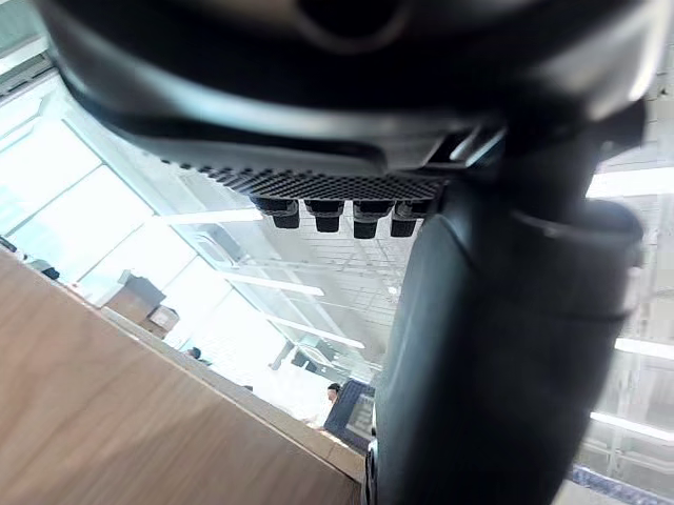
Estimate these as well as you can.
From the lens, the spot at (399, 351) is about 0.06 m away.
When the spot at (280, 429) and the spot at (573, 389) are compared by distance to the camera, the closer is the spot at (573, 389).
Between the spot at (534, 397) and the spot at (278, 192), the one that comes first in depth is the spot at (534, 397).
